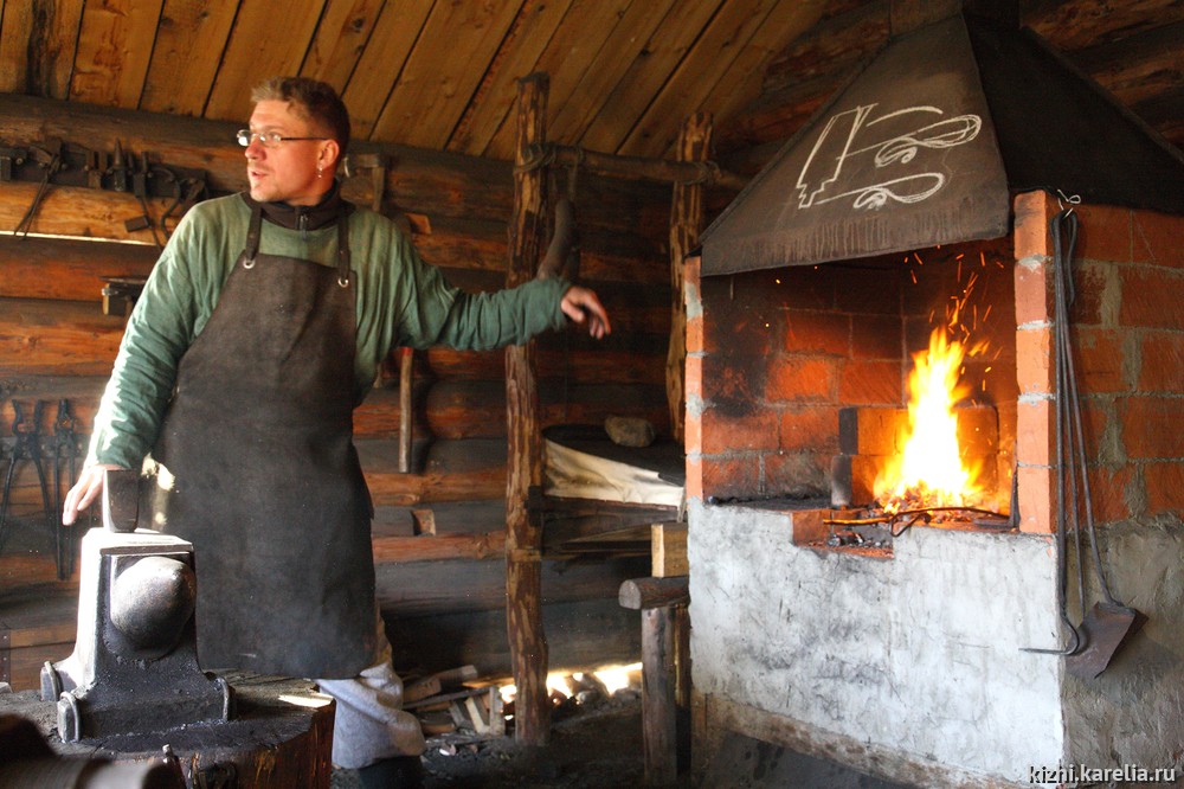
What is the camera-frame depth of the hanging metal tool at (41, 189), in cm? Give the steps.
Opposite edges: (62, 142), (20, 238)
Real size across the view ≈ 39.9 cm
Apparent size = √((62 − 20)² + (238 − 142)²) = 105 px
Focal length ≈ 1150 px
Depth = focal length × real size ÷ apparent size = 1150 × 39.9 ÷ 105 = 437.0 cm
